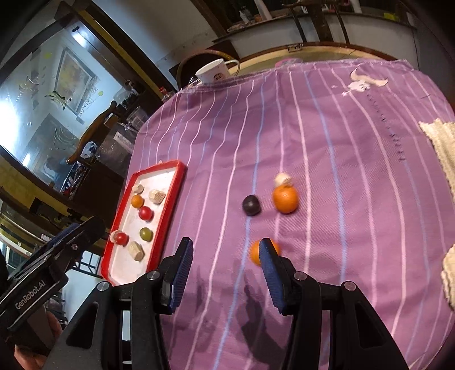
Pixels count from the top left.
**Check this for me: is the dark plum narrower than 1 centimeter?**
no

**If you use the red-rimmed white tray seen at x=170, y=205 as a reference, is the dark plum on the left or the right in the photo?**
right

